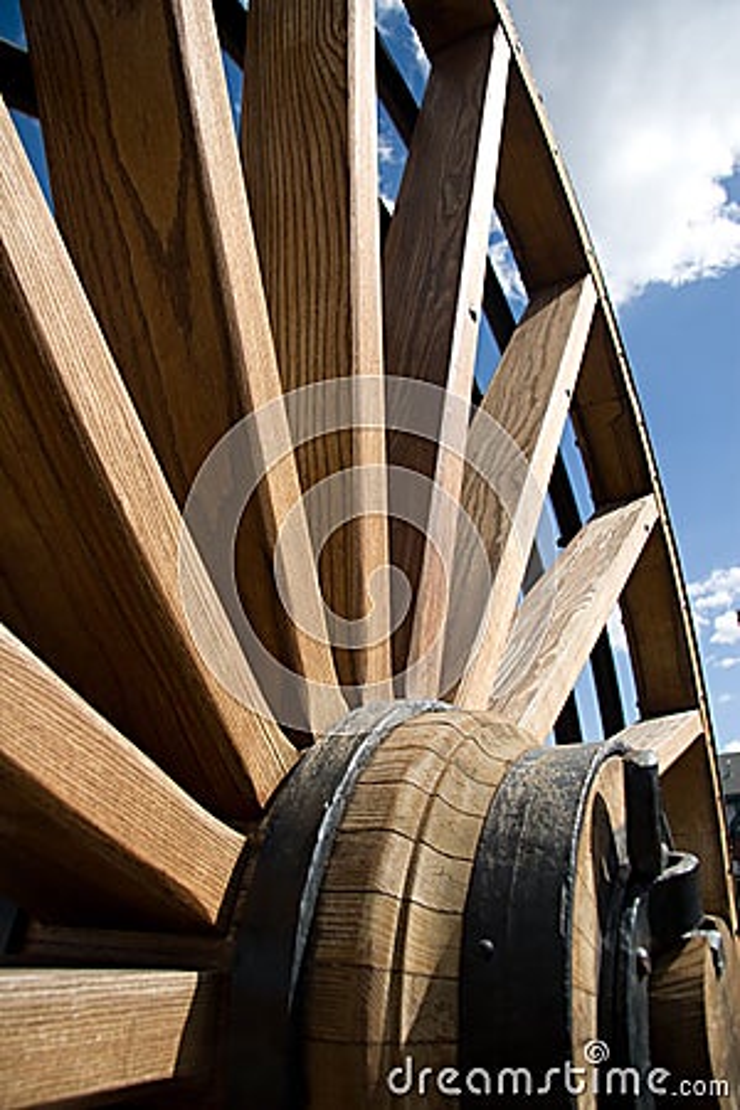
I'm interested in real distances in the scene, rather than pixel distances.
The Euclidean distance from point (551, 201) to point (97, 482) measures three feet.
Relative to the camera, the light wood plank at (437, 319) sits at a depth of five feet.
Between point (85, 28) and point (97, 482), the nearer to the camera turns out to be point (97, 482).
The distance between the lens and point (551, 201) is seven feet.
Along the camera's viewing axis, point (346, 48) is five feet out.
